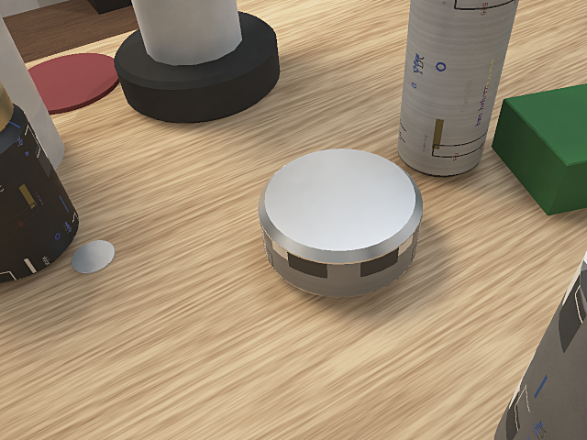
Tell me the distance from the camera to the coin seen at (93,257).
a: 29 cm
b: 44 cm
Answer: a
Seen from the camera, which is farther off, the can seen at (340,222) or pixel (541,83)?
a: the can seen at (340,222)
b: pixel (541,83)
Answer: b
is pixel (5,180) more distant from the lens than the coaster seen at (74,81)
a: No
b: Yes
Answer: a
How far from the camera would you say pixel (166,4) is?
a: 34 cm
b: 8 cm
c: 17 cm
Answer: a
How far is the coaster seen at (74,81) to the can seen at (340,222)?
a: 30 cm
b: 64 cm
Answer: a
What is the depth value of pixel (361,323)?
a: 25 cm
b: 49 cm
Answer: a
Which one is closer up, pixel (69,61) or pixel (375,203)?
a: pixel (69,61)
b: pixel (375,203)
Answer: b
